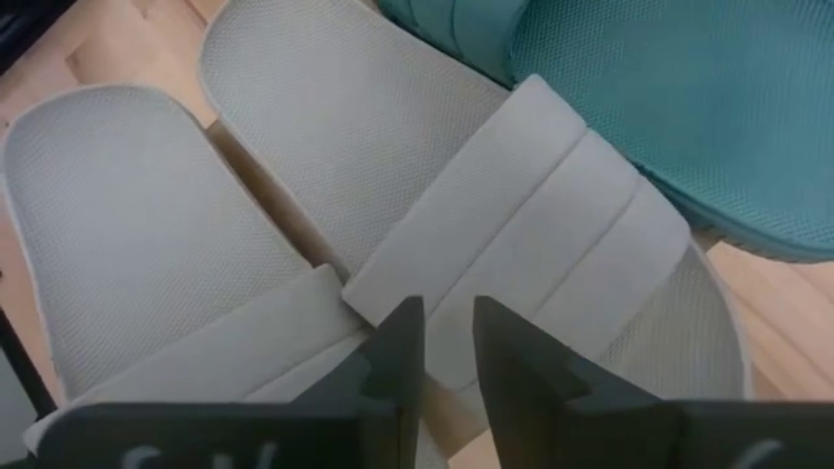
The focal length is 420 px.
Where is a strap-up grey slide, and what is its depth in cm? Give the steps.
Location: (504, 210)
Endpoints: (370, 321), (571, 110)
Span in pixels = sqrt((571 - 370)^2 + (321 - 110)^2) = 291 px
True span: about 8.9 cm
Depth = focal length * true span / span in pixels = 420 * 8.9 / 291 = 12.8 cm
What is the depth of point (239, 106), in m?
0.177
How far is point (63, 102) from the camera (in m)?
0.179
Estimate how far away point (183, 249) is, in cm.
16.9
